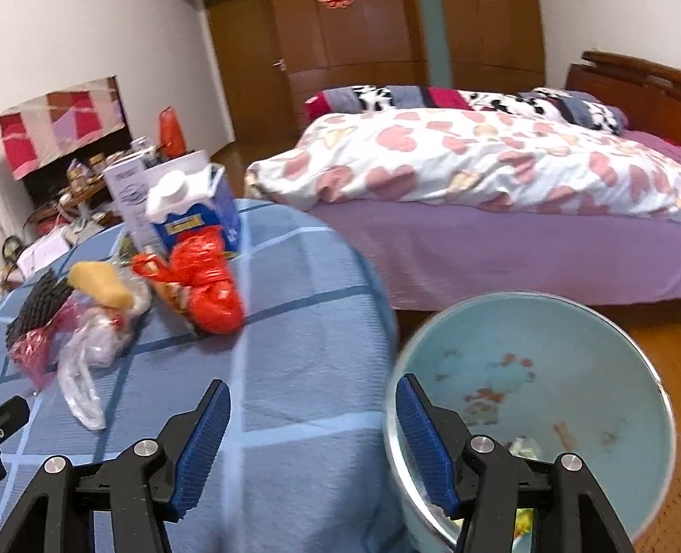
Q: Determine whether the bed at column 501, row 179 is positioned at a distance of less than 100 cm from the camera. True or false?
A: true
Q: Tell me if the pale blue bin at column 554, row 392 is nearer to the camera than 14 cm. True or false?
A: false
Q: i need the depth for the surface at column 382, row 174
Reply in plain English.
A: It's about 69.6 cm away.
Q: Check whether the distance from the camera to the surface at column 377, row 116 exceeds 300 cm. True or false?
A: false
Q: Tell me the distance from the viewpoint to the surface at column 208, row 43. Reply in plain English.
A: Roughly 294.5 cm.
Q: What distance is the surface at column 462, row 337 from the camera at? Reply in plain English.
A: That's 25.6 cm.
